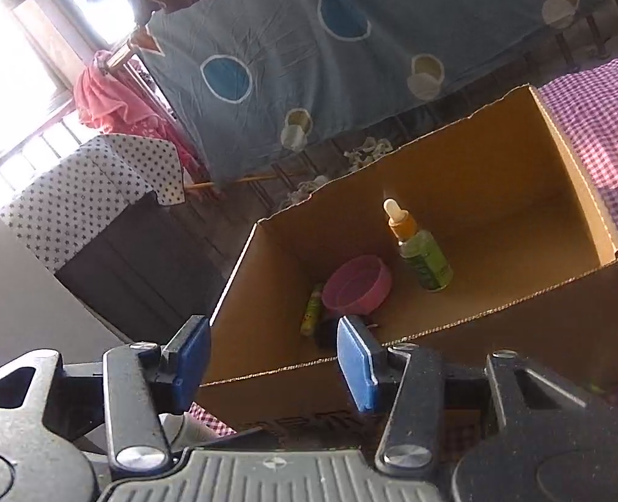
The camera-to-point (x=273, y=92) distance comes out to 161.8 cm.
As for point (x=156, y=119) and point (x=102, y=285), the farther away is point (x=156, y=119).
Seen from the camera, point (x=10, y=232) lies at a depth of 90.4 cm.
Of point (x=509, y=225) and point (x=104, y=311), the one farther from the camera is point (x=104, y=311).
